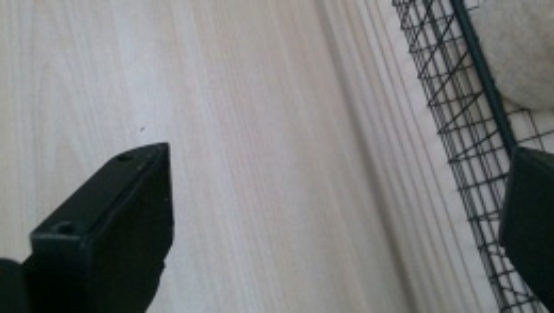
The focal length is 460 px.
Tell me how far into the scene the spot at <197, 218> sits, measured from the camera. Roughly is fine. Tell me briefly.
Answer: 216 millimetres, roughly.
The spot at <54, 284> to the spot at <516, 286>, how far? Roughly is fine. Tell me briefly.
Answer: Looks like 190 millimetres.
Between the spot at <13, 22> and the spot at <24, 211>, what's the distance? Roughly is fine. Tell me briefly.
Answer: 100 millimetres
What's the range from the camera to the spot at <54, 284>? Roughly is fine. Tell me briefly.
Answer: 66 millimetres.
What's the range from the camera to the spot at <216, 133>? Roughly is fine. Tell me briefly.
Answer: Around 221 millimetres.
Does the spot at <13, 22> or the spot at <516, 286> sit farther from the camera? Answer in a sentence.
Answer: I think the spot at <13, 22>.
What's the depth of the spot at <269, 11> in this frame? Roughly is fine. Tell me briefly.
Answer: Depth: 228 millimetres.
